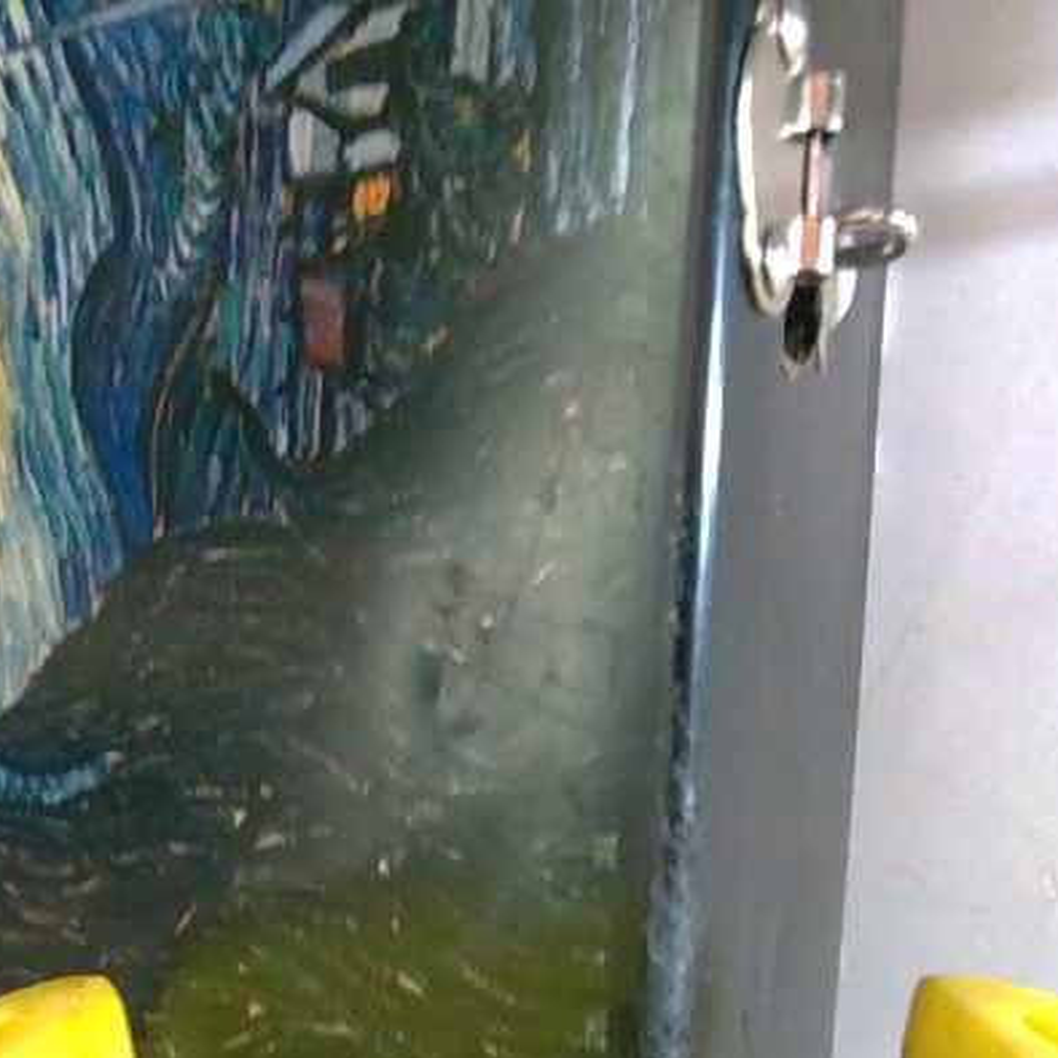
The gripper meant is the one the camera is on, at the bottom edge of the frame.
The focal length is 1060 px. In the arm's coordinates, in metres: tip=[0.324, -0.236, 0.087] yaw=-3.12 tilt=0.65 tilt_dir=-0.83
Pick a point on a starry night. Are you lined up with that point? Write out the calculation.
Starry night: at (175, 538)
Spot straight below the gripper: (515, 1035)
Gap right in the image ≈ -0.017 m
Gap up in the image ≈ 0.043 m
Image right, in the arm's axes = (cos(yaw), sin(yaw)) = (cos(-3.12), sin(-3.12)) = (-1.000, -0.022)
Image up, in the arm's axes = (-sin(yaw), cos(yaw)) = (0.022, -1.000)
Move = gap right × image right + gap up × image up = -0.017 × (-1.000, -0.022) + 0.043 × (0.022, -1.000) = (0.018, -0.043) m
New position = tip + move = (0.324, -0.236) + (0.018, -0.043) = (0.342, -0.279) m
Length of the move = √(0.018² + (-0.043)²) = 0.047 m
Lined up (within 0.02 m)? 0.047 ≥ 0.02, so no
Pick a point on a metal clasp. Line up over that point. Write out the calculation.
Metal clasp: at (812, 189)
Spot straight below the gripper: (515, 1035)
Gap right in the image ≈ 0.030 m
Gap up in the image ≈ 0.063 m
Image right, in the arm's axes = (cos(yaw), sin(yaw)) = (cos(-3.12), sin(-3.12)) = (-1.000, -0.022)
Image up, in the arm's axes = (-sin(yaw), cos(yaw)) = (0.022, -1.000)
Move = gap right × image right + gap up × image up = 0.030 × (-1.000, -0.022) + 0.063 × (0.022, -1.000) = (-0.029, -0.064) m
New position = tip + move = (0.324, -0.236) + (-0.029, -0.064) = (0.295, -0.300) m
Length of the move = √((-0.029)² + (-0.064)²) = 0.070 m
Lined up already (within 0.02 m)? 0.070 ≥ 0.02, so no
